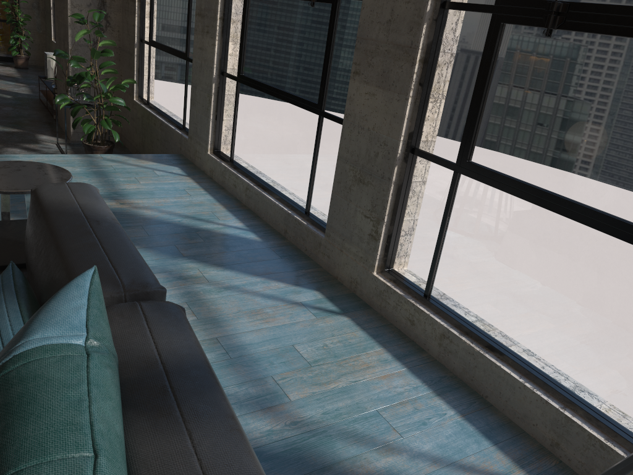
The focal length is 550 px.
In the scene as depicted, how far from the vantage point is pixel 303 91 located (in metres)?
3.29

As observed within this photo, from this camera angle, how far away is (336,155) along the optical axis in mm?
3054

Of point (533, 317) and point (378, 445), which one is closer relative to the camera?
point (378, 445)

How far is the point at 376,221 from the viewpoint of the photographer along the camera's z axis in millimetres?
2692

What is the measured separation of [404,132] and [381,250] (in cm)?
59

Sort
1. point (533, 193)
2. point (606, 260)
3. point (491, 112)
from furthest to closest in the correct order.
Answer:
point (491, 112)
point (533, 193)
point (606, 260)

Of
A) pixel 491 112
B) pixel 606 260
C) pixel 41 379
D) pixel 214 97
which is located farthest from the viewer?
pixel 214 97

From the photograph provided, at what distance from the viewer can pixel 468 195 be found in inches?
89.7

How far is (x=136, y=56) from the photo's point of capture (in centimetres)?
601

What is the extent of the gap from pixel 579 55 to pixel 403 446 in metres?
1.44

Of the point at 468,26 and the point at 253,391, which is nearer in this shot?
the point at 253,391

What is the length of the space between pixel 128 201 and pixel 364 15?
1992 millimetres

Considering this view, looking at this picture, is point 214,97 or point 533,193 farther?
point 214,97

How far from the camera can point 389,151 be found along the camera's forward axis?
8.41 ft

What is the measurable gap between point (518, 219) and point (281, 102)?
1920 millimetres

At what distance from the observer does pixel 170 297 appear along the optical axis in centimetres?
259

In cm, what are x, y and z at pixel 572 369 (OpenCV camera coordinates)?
(91, 47, 195)

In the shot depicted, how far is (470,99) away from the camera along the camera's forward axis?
2.23 metres

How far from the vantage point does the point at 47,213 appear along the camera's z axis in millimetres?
1589

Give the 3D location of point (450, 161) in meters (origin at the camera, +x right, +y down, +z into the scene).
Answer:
(0.58, -0.32, 2.34)

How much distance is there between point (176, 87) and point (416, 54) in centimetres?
335

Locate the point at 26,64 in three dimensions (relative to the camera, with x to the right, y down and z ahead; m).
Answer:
(-5.74, -3.42, 10.87)

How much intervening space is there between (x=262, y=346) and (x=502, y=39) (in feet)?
5.07
